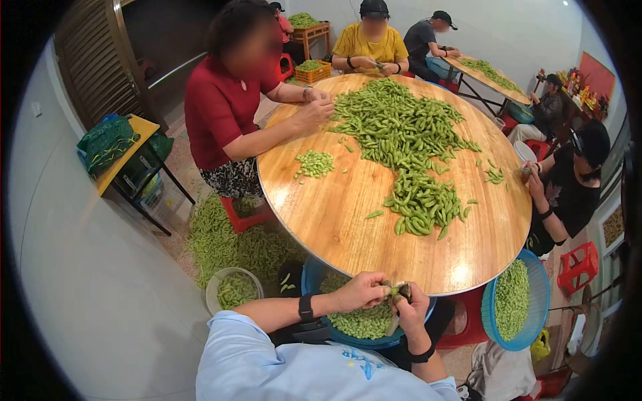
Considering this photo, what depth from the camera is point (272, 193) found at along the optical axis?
569 mm

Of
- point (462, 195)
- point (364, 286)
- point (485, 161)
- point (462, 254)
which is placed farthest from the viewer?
point (485, 161)

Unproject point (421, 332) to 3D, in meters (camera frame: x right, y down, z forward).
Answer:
(0.190, 0.271, 0.300)

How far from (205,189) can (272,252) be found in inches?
37.03

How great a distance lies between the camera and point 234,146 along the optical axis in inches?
24.84

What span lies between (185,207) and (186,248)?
1.247 ft

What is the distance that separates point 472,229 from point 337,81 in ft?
3.016

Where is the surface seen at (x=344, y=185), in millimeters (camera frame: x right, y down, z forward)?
(56, -23, 571)

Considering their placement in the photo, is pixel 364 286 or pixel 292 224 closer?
pixel 364 286

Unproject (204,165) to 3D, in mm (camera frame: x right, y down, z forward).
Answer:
(-535, -128, 803)

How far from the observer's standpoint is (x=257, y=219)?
51.39 inches

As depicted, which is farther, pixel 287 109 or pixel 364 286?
pixel 287 109

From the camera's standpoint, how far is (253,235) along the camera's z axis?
120.3cm

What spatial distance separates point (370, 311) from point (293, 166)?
49.8cm

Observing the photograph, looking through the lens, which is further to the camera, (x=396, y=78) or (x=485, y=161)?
(x=396, y=78)

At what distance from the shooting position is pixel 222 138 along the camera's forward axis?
63.8 cm

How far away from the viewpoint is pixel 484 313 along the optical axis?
45.7cm

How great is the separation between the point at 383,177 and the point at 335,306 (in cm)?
38.7

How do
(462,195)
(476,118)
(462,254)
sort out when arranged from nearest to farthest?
(462,254), (462,195), (476,118)

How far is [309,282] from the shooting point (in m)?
0.563

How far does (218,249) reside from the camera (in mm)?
1204

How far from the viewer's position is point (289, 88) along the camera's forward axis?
0.827m

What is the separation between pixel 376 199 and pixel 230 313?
44.0cm
